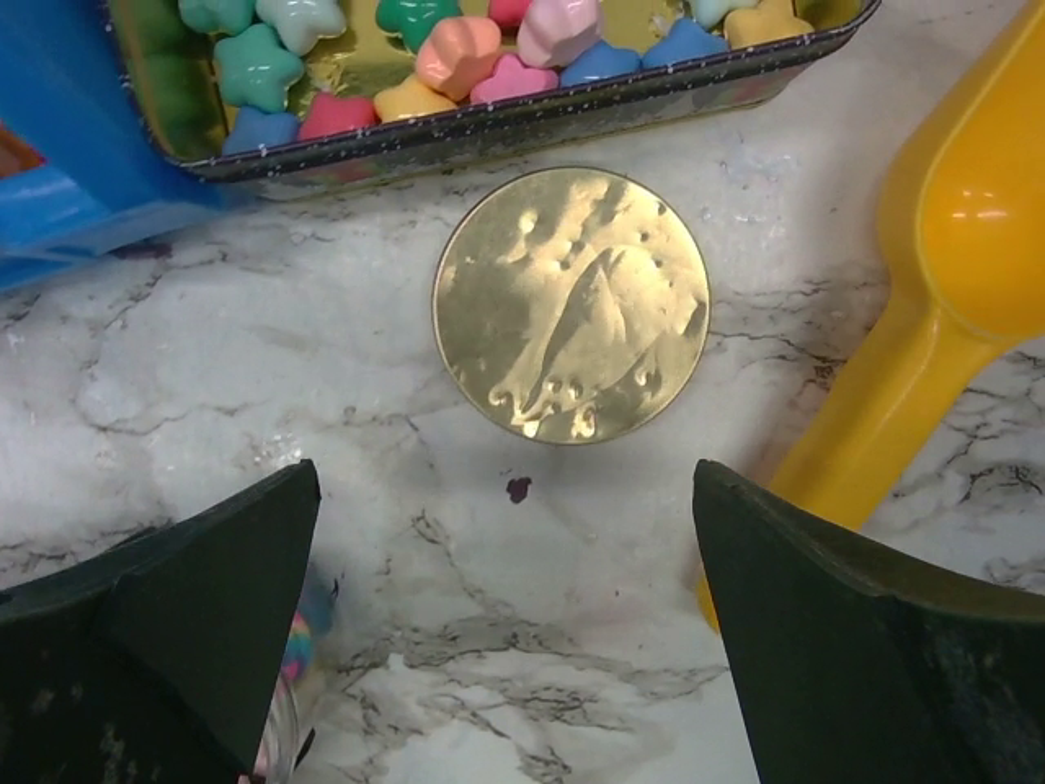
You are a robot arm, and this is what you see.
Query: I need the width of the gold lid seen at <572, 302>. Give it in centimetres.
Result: I'd estimate 8.2 centimetres.
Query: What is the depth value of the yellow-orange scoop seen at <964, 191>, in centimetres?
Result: Roughly 17.8 centimetres.
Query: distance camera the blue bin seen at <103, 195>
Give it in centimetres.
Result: 14.1 centimetres.
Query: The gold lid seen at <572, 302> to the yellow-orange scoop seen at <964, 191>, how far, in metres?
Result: Around 0.114 metres, point to point.
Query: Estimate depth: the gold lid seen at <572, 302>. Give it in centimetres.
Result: The gold lid seen at <572, 302> sits about 19.1 centimetres away.
